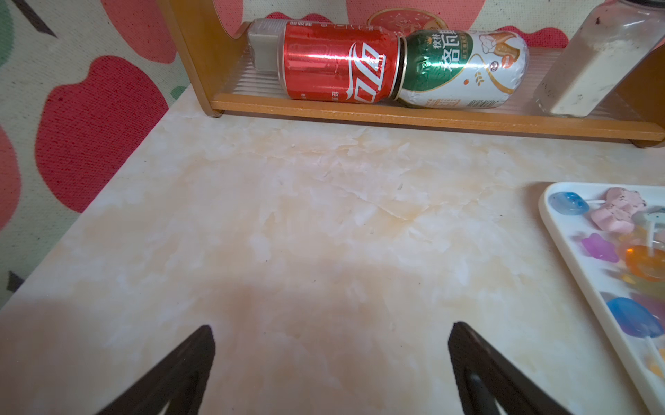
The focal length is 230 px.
The remaining forward travel before the fingers are even with the white tray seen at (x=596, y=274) is 6.5cm.
To line the gripper up with the white tray, it needs to move 19.4cm right.
